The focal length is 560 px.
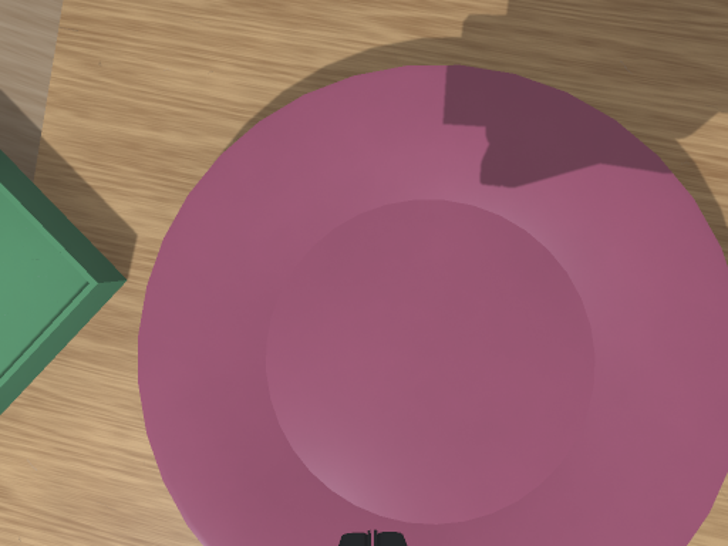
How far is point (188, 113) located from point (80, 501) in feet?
0.625

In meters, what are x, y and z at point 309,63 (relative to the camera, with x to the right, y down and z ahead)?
(-0.024, -0.093, 0.247)

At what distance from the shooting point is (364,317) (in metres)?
0.245

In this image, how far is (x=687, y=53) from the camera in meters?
0.232

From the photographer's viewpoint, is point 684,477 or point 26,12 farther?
point 26,12

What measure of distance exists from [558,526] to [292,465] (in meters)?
0.117

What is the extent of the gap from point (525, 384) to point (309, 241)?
0.369ft

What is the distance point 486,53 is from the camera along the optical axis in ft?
0.786

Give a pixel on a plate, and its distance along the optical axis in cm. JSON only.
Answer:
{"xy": [438, 326], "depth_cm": 24.2}

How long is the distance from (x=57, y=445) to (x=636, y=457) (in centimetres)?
26.1

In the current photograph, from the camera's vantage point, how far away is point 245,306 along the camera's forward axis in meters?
0.246

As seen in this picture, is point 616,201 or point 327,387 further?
point 327,387

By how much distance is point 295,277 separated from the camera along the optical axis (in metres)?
0.247

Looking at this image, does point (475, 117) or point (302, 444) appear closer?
point (475, 117)

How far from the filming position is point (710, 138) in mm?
232

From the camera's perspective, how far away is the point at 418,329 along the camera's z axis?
24.3 centimetres

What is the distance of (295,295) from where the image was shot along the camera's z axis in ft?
0.813

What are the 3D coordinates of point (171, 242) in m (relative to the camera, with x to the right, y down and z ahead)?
(-0.082, -0.013, 0.237)
